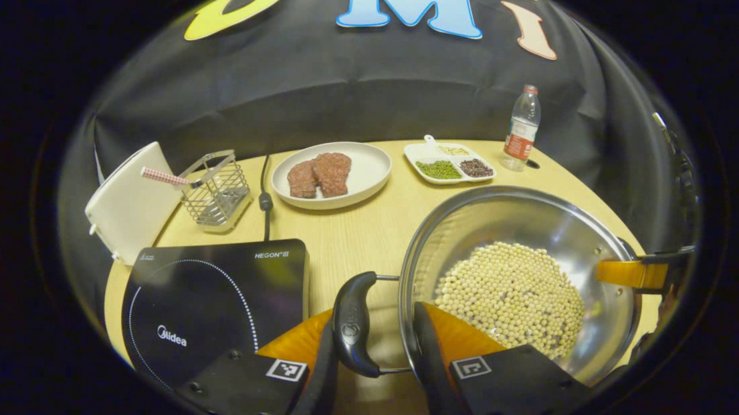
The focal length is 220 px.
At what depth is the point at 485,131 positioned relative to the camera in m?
0.52

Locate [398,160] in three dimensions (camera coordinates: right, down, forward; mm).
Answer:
(61, -112, 437)

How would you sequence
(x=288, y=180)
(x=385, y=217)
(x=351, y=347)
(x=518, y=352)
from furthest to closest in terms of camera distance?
(x=288, y=180) → (x=385, y=217) → (x=351, y=347) → (x=518, y=352)

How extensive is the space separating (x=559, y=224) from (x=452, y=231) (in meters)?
0.16

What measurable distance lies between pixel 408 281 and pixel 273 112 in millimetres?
490

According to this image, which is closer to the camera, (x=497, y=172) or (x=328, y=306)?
(x=328, y=306)

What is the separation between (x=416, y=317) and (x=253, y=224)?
0.28m

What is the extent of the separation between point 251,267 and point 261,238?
0.372ft

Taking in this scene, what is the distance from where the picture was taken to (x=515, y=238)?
0.21 meters

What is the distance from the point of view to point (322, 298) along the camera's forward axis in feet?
0.65

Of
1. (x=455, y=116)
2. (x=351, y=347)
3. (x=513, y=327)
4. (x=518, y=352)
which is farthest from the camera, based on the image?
(x=455, y=116)

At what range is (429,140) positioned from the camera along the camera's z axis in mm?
480

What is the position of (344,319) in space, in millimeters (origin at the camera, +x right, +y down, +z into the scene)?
(-15, 72, 106)

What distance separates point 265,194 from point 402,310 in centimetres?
27.1

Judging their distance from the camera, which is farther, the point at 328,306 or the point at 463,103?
the point at 463,103

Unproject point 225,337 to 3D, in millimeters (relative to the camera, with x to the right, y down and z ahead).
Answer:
(-117, 116, 109)

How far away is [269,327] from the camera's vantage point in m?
0.12

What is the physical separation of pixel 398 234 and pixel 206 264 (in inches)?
9.34

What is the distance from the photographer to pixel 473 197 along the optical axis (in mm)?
194

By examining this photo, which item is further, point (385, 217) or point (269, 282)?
point (385, 217)

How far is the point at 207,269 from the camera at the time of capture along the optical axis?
0.17m

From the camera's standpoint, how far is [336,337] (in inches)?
3.76

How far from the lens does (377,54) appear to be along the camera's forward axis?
0.35 metres
